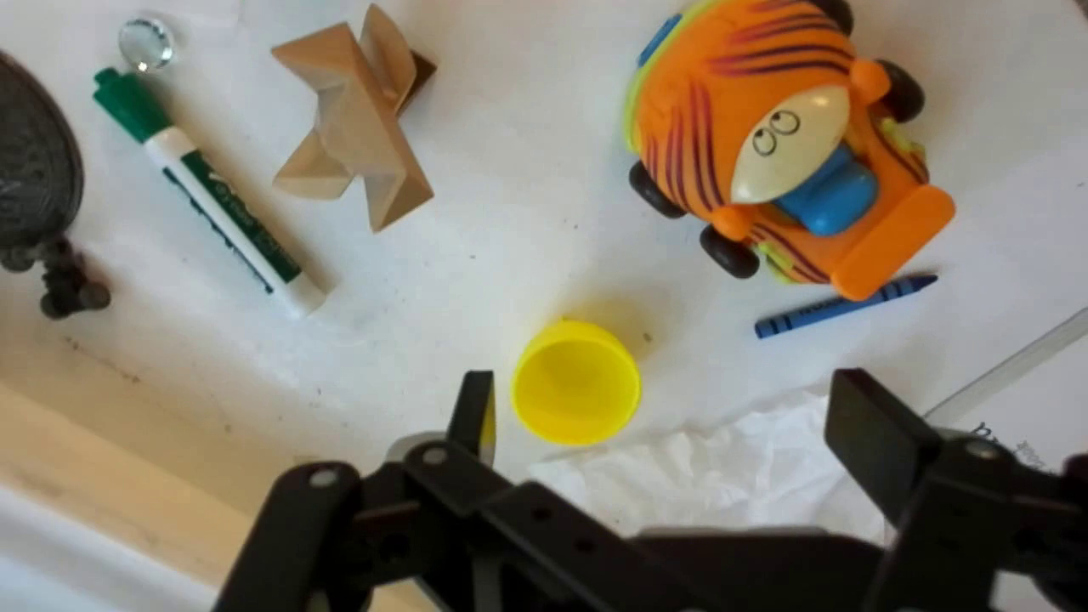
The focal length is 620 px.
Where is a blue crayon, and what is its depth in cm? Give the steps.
Pixel: (790, 322)
Edges: (754, 330), (937, 276)
Apparent size = √((937 − 754)² + (330 − 276)²) = 191 px
Actual size ≈ 8.7 cm
Depth = focal length × actual size / apparent size = 620 × 8.7 / 191 = 28.2 cm
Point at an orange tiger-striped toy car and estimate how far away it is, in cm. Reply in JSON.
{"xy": [680, 102], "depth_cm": 21.4}
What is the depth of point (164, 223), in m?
0.280
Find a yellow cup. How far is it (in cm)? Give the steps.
Pixel: (575, 391)
Edges: (549, 442), (605, 330)
Apparent size = √((605 − 549)² + (442 − 330)²) = 125 px
Actual size ≈ 6.0 cm
Depth = focal length × actual size / apparent size = 620 × 6.0 / 125 = 29.8 cm
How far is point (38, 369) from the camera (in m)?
0.312
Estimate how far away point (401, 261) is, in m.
0.290
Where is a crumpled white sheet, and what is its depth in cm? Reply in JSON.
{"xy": [722, 476], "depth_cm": 33.2}
